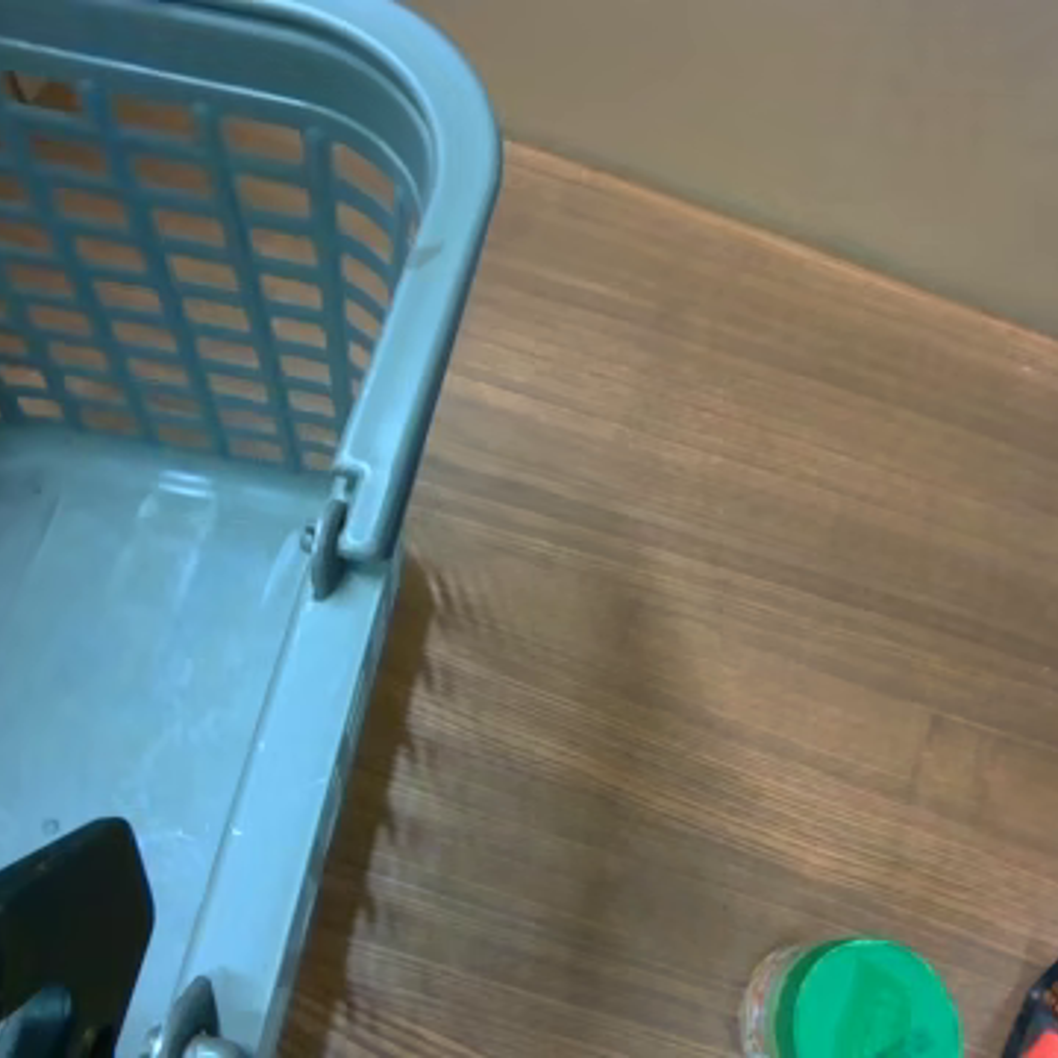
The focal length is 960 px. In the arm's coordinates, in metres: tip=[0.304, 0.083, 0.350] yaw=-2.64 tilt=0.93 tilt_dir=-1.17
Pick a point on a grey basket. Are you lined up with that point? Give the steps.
Grey basket: pixel (89, 221)
Spot straight below the gripper: (519, 976)
Error right in the image ≈ -0.169 m
Error up in the image ≈ 0.233 m
Image right, in the arm's axes = (cos(yaw), sin(yaw)) = (cos(-2.64), sin(-2.64)) = (-0.877, -0.481)
Image up, in the arm's axes = (-sin(yaw), cos(yaw)) = (0.481, -0.877)
Move = error right * image right + error up * image up = -0.169 * (-0.877, -0.481) + 0.233 * (0.481, -0.877) = (0.260, -0.123) m
Target = tip + move = (0.304, 0.083) + (0.260, -0.123) = (0.564, -0.040) m
Distance to move = sqrt(0.260^2 + (-0.123)^2) = 0.288 m
Lined up (within 0.02 m)? 0.288 >= 0.02, so no
